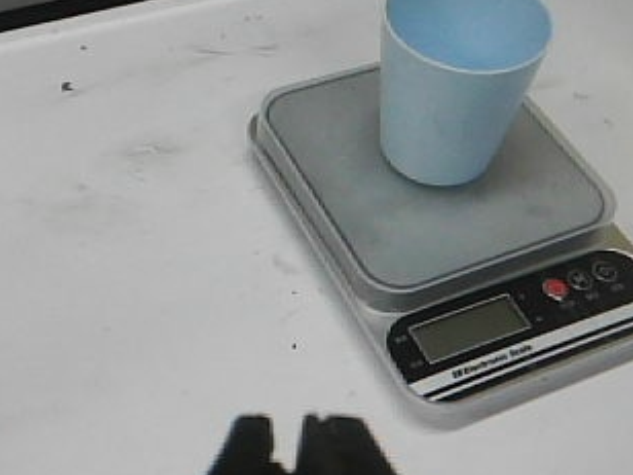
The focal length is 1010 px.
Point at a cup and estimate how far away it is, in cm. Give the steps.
Position in the image: (465, 35)
Endpoints: (380, 72), (530, 81)
Size in pixels = sqrt((530 - 380)^2 + (81 - 72)^2) = 150 px
Physical size: about 6.6 cm
Distance from the camera = focal length * physical size / size in pixels = 1010 * 6.6 / 150 = 44.4 cm
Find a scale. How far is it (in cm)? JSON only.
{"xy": [498, 288], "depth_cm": 47.1}
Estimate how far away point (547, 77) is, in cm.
61.1
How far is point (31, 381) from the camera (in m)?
0.446
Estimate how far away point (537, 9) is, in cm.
44.8
